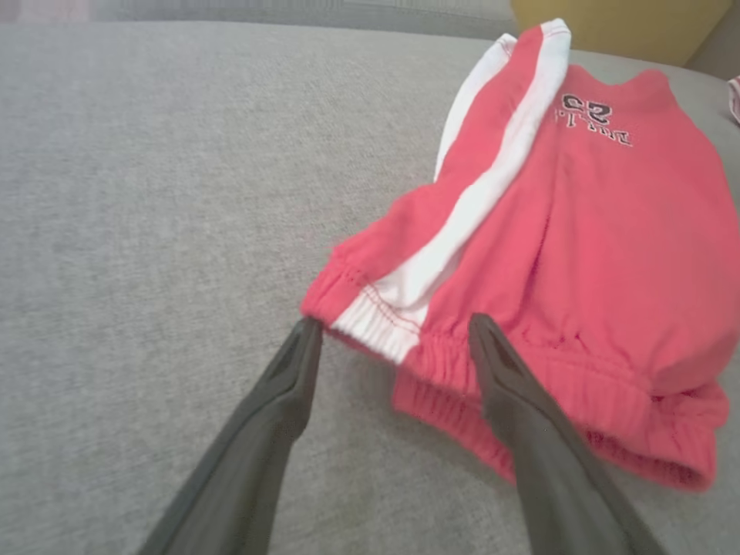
> what is distance of the spot at (544, 232) to the camera
No need to be exact. Say it as you would aloud.
Fourteen centimetres
> What's the range from the camera to the spot at (280, 289)? No need to be exact. Say it as you would aloud.
Fourteen centimetres
> depth of the spot at (607, 60)
No need to be exact. Say it as you would aloud.
Thirty-nine centimetres
> please estimate depth for the spot at (123, 70)
No need to be exact. Say it as you would aloud.
Twenty-one centimetres
> Check if the spot at (200, 480) is closer to camera than the spot at (622, 241). Yes or no?
Yes
> Distance from the spot at (622, 241) to the spot at (123, 70)? No need to be exact. Say it as you would aloud.
Twenty-six centimetres
